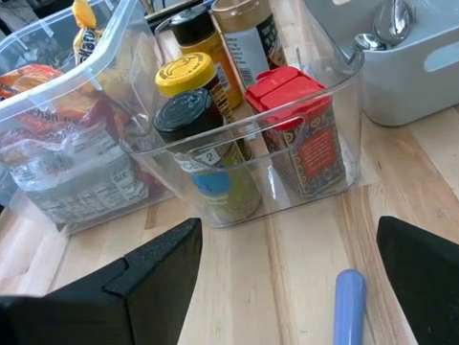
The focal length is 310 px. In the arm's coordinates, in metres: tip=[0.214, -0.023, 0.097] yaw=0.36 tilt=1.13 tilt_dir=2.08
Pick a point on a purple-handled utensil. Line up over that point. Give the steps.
Purple-handled utensil: pixel (350, 297)
Where the gripper would land: (333, 326)
Error right in the image ≈ 0.013 m
Error up in the image ≈ 0.014 m
Image right, in the arm's axes = (cos(yaw), sin(yaw)) = (cos(0.36), sin(0.36)) = (0.936, 0.352)
Image up, in the arm's axes = (-sin(yaw), cos(yaw)) = (-0.352, 0.936)
Move = error right × image right + error up × image up = 0.013 × (0.936, 0.352) + 0.014 × (-0.352, 0.936) = (0.007, 0.018) m
Target = tip + move = (0.214, -0.023) + (0.007, 0.018) = (0.221, -0.005) m
Length of the move = √(0.007² + 0.018²) = 0.019 m
Lined up to begin with (within 0.02 m)? 0.019 < 0.02, so yes
